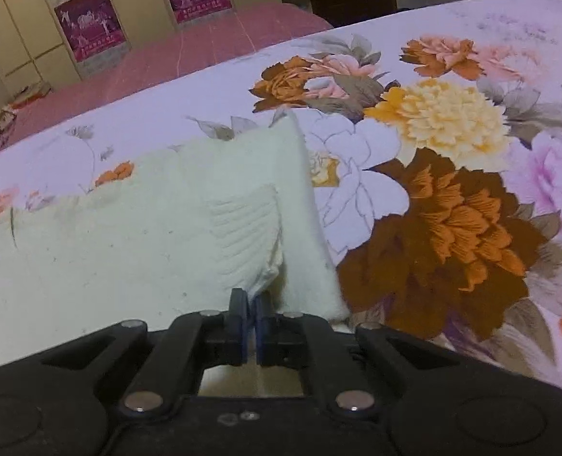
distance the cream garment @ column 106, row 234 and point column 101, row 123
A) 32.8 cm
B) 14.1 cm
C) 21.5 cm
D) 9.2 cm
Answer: C
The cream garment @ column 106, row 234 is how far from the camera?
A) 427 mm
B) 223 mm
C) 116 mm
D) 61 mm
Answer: B
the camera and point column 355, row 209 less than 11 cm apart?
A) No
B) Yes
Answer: A
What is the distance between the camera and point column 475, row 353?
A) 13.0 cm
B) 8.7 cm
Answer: A
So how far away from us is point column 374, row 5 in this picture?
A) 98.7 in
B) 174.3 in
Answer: A
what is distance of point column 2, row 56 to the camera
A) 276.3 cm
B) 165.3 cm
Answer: B
